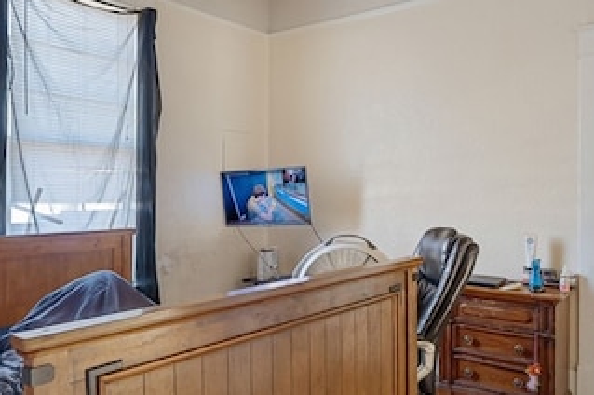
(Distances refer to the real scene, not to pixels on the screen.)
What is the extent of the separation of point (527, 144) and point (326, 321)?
2.09 meters

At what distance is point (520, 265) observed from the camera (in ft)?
10.6

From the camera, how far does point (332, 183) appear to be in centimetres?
400

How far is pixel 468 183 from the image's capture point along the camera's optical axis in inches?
134

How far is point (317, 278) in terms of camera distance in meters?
1.61

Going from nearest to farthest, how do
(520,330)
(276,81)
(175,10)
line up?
(520,330) → (175,10) → (276,81)

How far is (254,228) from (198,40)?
1.46 meters

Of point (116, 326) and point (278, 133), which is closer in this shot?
point (116, 326)

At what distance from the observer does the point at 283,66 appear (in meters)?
4.24

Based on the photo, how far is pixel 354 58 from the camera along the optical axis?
12.7 feet

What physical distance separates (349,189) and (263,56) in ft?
4.27

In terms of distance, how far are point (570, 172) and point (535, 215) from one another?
12.2 inches

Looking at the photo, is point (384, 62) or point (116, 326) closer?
point (116, 326)

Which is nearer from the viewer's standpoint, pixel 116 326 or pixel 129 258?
pixel 116 326

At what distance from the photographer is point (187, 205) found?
3.72 m

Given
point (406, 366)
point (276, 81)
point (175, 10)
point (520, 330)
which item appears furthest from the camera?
point (276, 81)

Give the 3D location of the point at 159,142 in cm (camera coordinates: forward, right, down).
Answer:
(352, -91, -37)

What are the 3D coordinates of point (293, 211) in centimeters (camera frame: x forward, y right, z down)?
(365, -3, 9)

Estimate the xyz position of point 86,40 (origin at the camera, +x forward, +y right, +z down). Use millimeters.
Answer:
(3086, -1220, -915)

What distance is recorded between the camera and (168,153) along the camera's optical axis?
3.58m

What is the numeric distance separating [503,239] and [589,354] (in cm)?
76

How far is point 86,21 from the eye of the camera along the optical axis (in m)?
3.08

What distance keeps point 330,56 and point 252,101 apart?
27.6 inches
